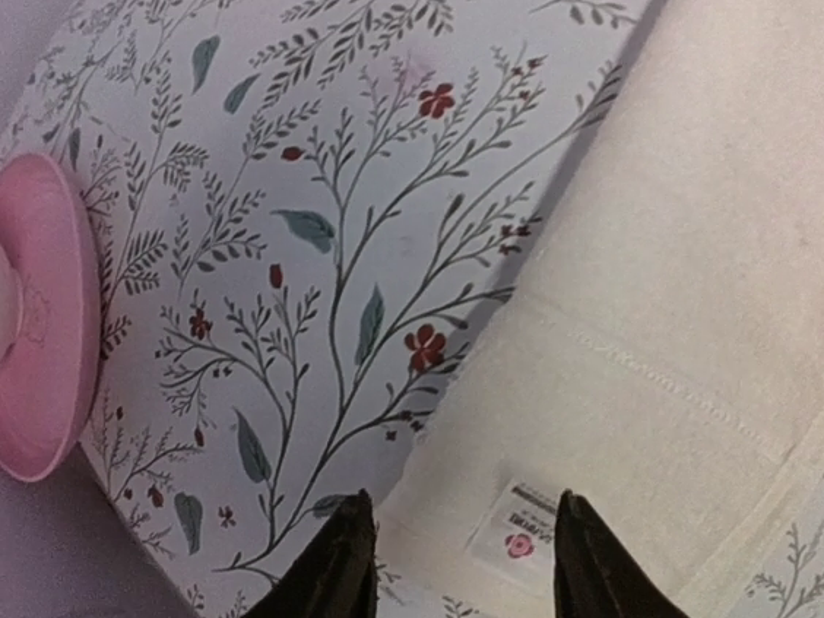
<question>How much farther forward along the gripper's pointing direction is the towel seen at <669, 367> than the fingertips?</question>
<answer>Approximately 5.9 cm</answer>
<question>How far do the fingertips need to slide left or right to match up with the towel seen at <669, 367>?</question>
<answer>Right by 6.6 cm</answer>
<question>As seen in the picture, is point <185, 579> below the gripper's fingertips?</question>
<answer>Yes</answer>
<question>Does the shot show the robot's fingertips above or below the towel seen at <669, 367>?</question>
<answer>Below</answer>
